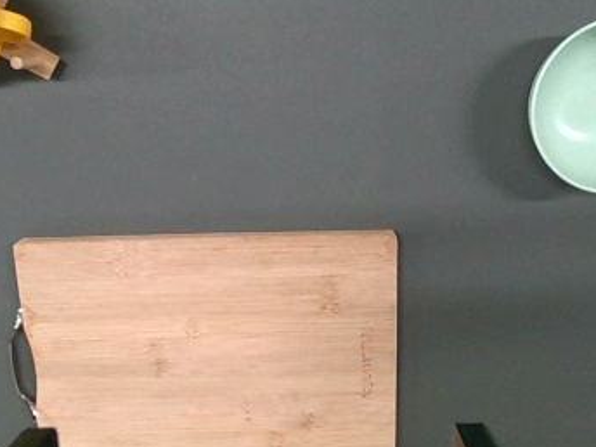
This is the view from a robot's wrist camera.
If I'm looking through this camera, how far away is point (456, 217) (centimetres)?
about 57.5 centimetres

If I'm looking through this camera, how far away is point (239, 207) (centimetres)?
about 57.5 centimetres

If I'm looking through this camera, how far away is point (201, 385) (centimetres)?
about 60.4 centimetres

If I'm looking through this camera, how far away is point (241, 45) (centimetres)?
about 54.3 centimetres

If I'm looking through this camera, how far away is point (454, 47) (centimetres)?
about 54.2 centimetres

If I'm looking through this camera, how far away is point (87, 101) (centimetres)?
about 55.6 centimetres

